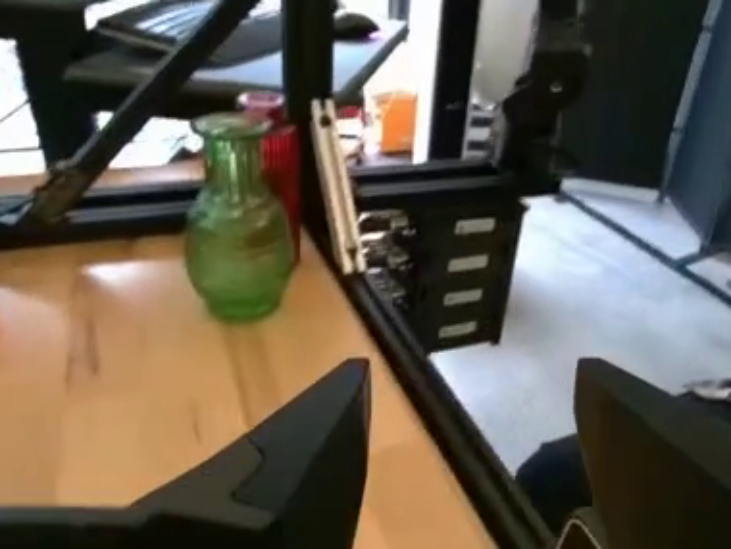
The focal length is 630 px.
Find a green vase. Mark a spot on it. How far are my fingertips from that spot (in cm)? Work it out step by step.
Where the fingertips would meet: at (471, 382), depth ≈ 11.0 cm
Green vase: at (239, 241), depth ≈ 40.2 cm
Ahead = object depth − fingertip depth = 40.2 − 11.0 = 29.2 cm
Right of the fingertips ≈ -12.3 cm
Down from the fingertips ≈ -4.0 cm
Straight-line distance = √(ahead² + right² + down²) = √(29.2² + (-12.3)² + (-4.0)²) = 31.9 cm
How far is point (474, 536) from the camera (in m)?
0.295
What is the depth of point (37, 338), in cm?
39.9
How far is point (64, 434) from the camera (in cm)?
32.9
